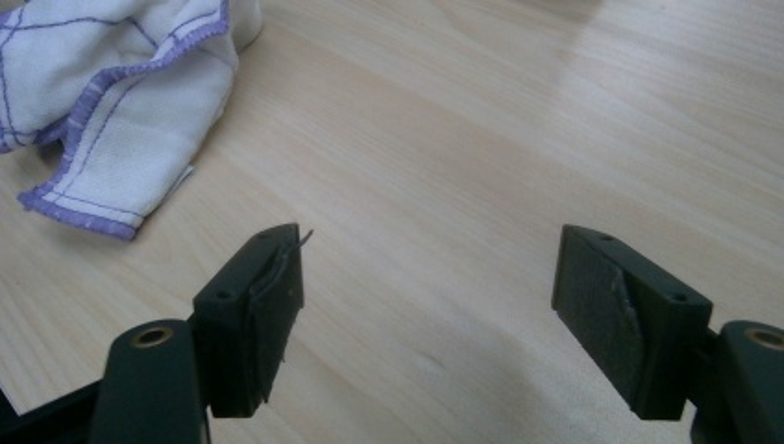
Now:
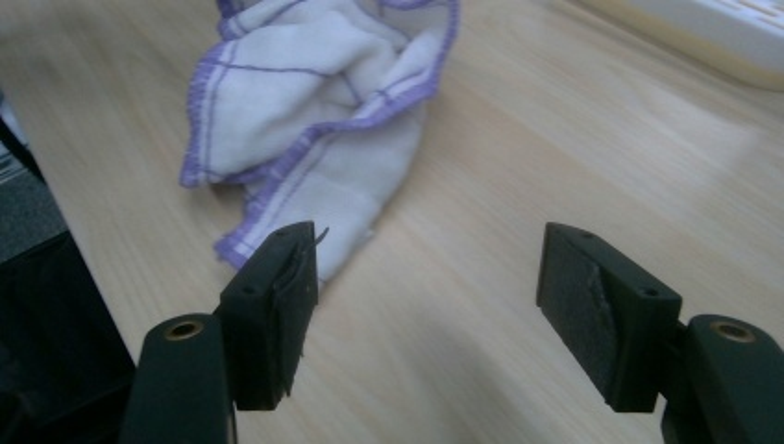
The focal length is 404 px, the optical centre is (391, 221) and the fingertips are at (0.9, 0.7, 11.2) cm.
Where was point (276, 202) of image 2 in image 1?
[83, 151]
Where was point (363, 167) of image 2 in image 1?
[168, 107]
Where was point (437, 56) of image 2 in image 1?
out of view
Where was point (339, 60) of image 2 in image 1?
[122, 6]
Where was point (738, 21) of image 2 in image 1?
out of view
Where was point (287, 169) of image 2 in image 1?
[85, 117]
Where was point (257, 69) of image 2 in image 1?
[43, 26]
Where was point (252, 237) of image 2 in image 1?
[61, 186]
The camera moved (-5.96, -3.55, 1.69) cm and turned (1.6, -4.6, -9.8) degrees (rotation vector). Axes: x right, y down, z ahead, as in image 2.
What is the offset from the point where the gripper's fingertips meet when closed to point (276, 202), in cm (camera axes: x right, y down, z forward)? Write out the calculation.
Same point in image 1: (83, 151)
Lens distortion: small
Without the rotation = (83, 151) rotated by (-1.6, 4.6, 9.8) degrees = (147, 120)
Disparity in x = 147 - 276 = -129 px
Pixels from centre = 147 - 391 = -244 px
Depth = (focal length * move right - pixels from centre * move ahead) / disparity = (404 * (-5.96) - (-244) * 1.69) / (-129) = (-2407.84 - (-412.36)) / (-129) = -1995.48 / (-129) = 15.5 cm
Right of the camera = (x - centre x) * depth / focal length = (276 - 391) * 15.5 / 404 = -4.4 cm
Down from the camera = (y - centre y) * depth / focal length = (202 - 221) * 15.5 / 404 = -0.7 cm
From the fingertips = (right, down, depth) - fingertips = (-4.4, -0.7, 15.5) - (0.9, 0.7, 11.2) = (-5.3, -1.4, 4.3) cm
Is that point where the fingertips would close? no
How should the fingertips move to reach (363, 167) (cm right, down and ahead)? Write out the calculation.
Same point in image 1: (168, 107)
Lens distortion: small
Without the rotation = (168, 107) rotated by (-1.6, 4.6, 9.8) degrees = (230, 91)
Disparity in x = 230 - 363 = -133 px
Pixels from centre = 230 - 391 = -161 px
Depth = (focal length * move right - pixels from centre * move ahead) / disparity = (404 * (-5.96) - (-161) * 1.69) / (-133) = (-2407.84 - (-272.09)) / (-133) = -2135.75 / (-133) = 16.1 cm
Right of the camera = (x - centre x) * depth / focal length = (363 - 391) * 16.1 / 404 = -1.1 cm
Down from the camera = (y - centre y) * depth / focal length = (167 - 221) * 16.1 / 404 = -2.2 cm
From the fingertips = (right, down, depth) - fingertips = (-1.1, -2.2, 16.1) - (0.9, 0.7, 11.2) = (-2.0, -2.9, 4.9) cm
Is that point where the fingertips would close? no
